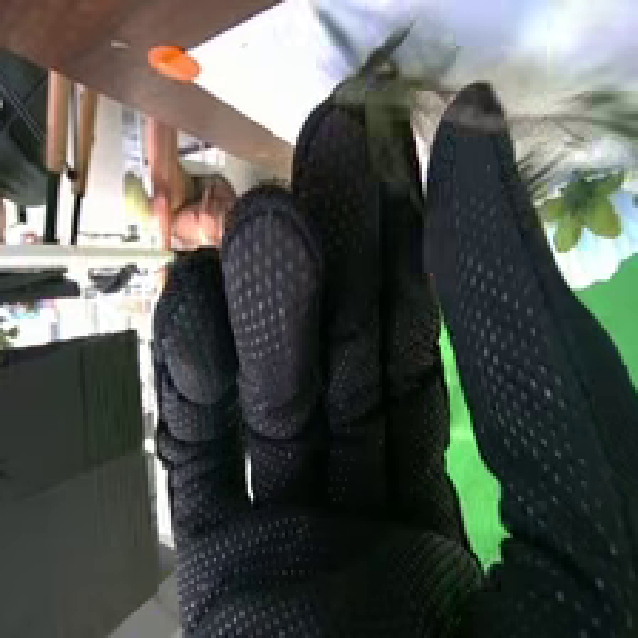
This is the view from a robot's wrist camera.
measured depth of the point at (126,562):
31.0 in
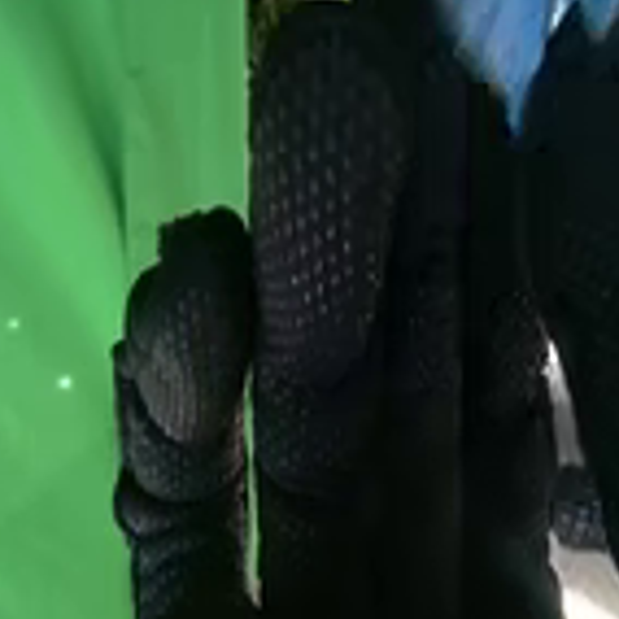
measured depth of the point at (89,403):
49.8 in
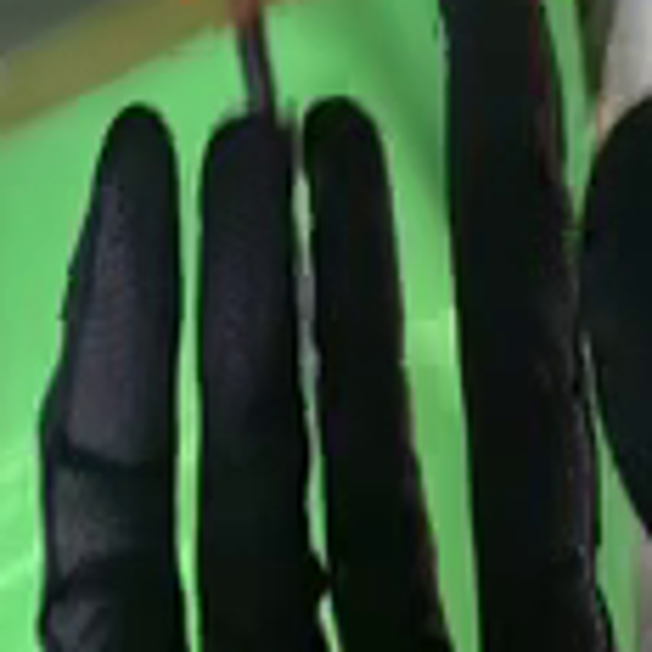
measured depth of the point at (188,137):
49.2 in
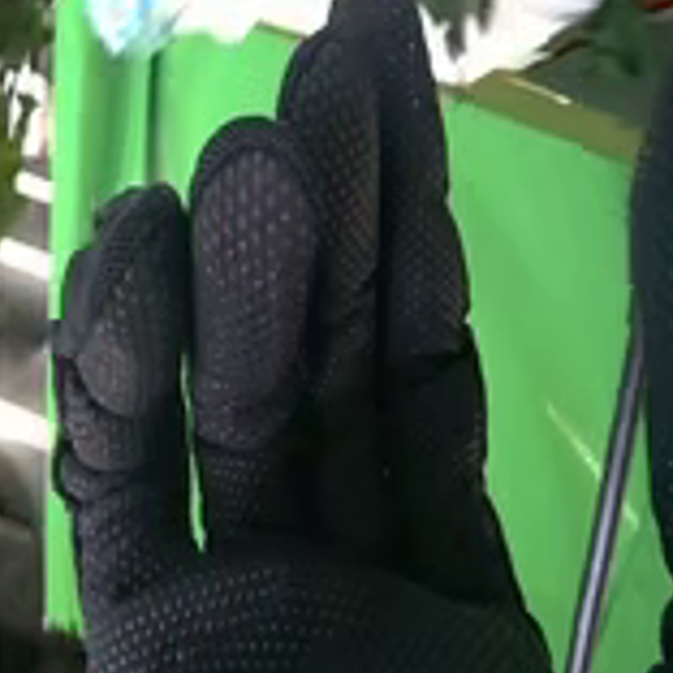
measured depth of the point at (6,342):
123.5 in
